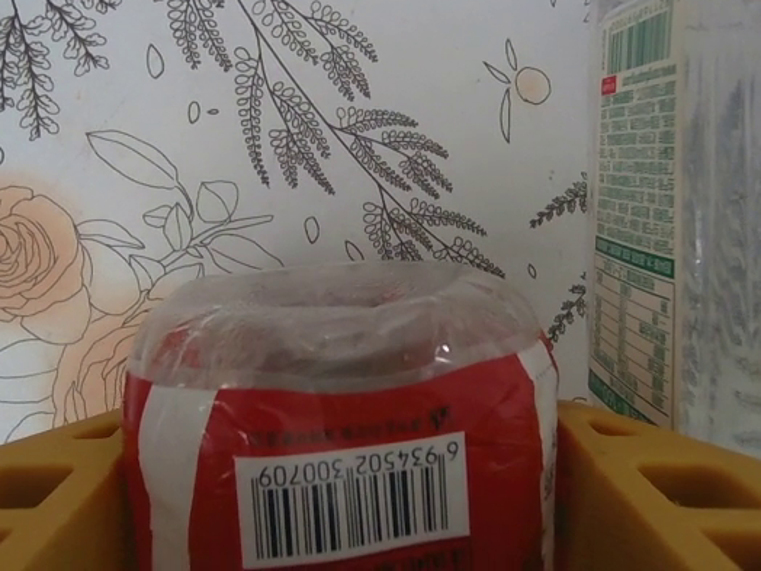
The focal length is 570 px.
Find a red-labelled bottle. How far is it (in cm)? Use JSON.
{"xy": [337, 375], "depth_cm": 6.4}
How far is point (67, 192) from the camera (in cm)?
11.6
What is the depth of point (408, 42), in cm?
12.4
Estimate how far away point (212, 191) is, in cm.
11.9
